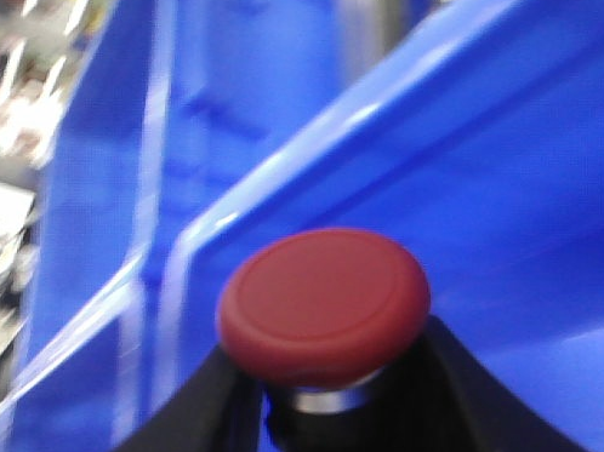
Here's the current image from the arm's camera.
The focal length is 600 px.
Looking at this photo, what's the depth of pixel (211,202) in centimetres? 37.6 centimetres
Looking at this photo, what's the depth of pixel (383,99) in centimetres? 17.5 centimetres
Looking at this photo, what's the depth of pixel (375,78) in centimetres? 18.0 centimetres
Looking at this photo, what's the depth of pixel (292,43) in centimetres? 47.0 centimetres
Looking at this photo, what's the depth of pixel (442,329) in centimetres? 10.0 centimetres
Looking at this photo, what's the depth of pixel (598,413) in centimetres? 26.6 centimetres
